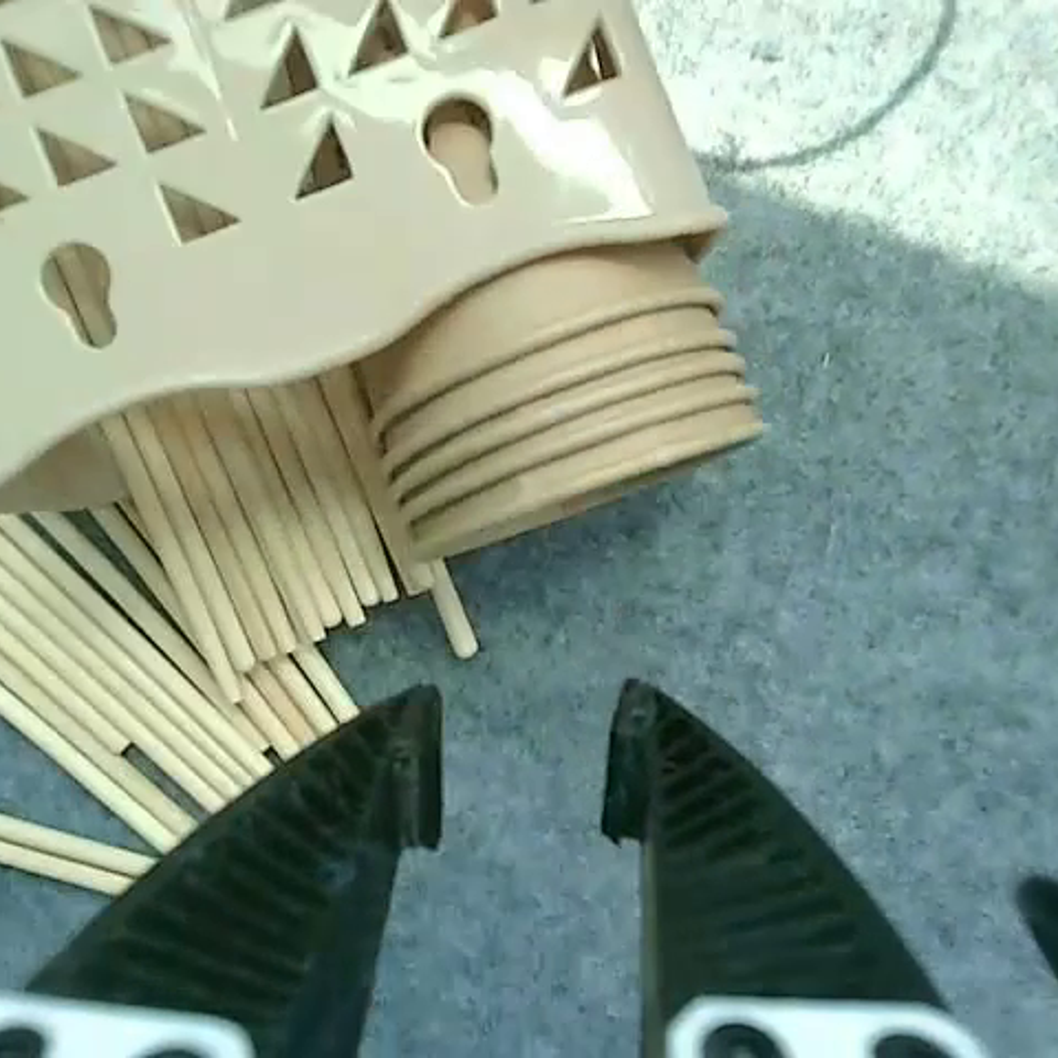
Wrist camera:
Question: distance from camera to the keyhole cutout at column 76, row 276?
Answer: About 17.1 cm

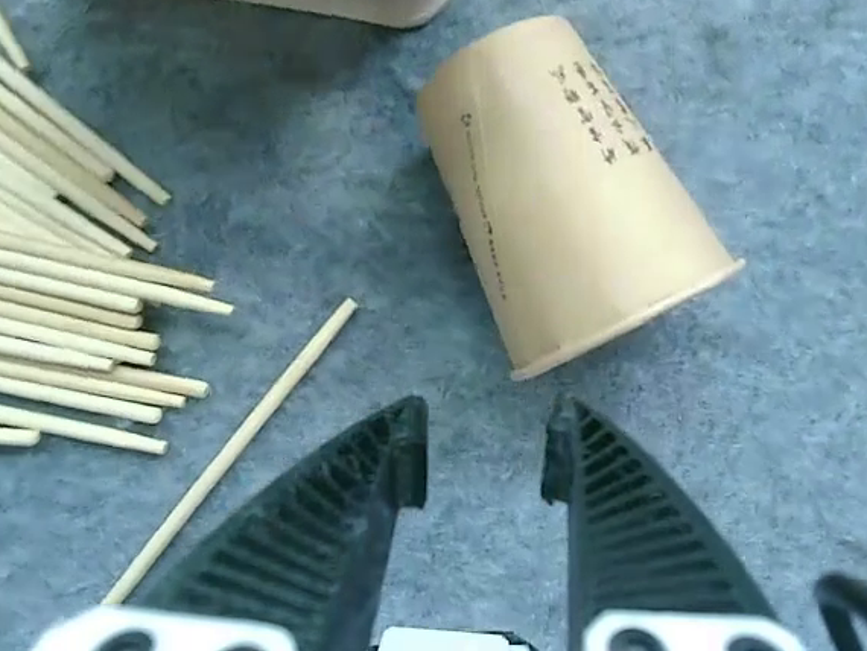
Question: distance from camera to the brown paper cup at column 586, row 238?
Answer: About 17.4 cm

